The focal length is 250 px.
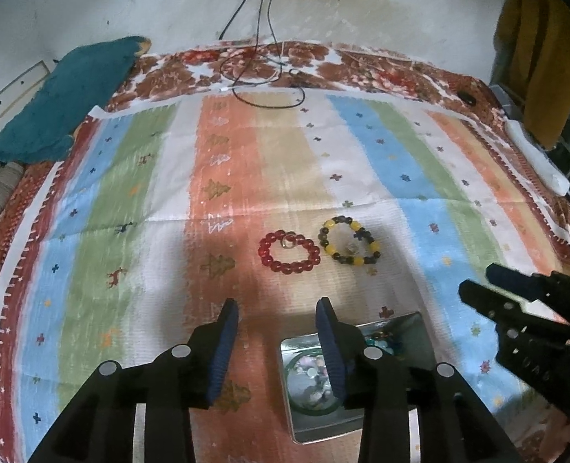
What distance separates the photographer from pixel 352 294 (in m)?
0.28

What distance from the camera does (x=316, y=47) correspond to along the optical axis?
729 millimetres

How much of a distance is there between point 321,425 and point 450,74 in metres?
1.33

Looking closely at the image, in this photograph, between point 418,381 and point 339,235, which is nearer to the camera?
point 418,381

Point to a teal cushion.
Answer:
(64, 106)

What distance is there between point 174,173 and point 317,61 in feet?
2.15

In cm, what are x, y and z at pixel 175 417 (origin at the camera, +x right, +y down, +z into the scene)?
(-2.8, 4.8, 4.7)

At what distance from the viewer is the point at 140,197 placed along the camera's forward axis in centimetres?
34.7

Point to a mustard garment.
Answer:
(545, 53)

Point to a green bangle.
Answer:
[303, 409]

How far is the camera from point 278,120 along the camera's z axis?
0.49 meters

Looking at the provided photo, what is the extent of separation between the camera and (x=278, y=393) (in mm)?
208

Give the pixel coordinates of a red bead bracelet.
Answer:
[289,253]

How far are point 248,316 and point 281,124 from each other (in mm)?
389

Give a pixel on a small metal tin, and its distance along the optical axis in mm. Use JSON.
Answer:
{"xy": [415, 330], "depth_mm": 210}

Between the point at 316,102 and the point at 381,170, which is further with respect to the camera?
the point at 316,102

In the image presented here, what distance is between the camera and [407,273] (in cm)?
30.4

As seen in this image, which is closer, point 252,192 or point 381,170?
point 252,192

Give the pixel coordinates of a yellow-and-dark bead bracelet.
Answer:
(348, 241)

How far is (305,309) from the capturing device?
269mm

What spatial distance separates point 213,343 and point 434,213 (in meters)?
0.41

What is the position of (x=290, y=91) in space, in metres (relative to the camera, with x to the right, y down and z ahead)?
(0.018, -0.371, 0.591)

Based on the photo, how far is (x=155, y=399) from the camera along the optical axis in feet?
0.17
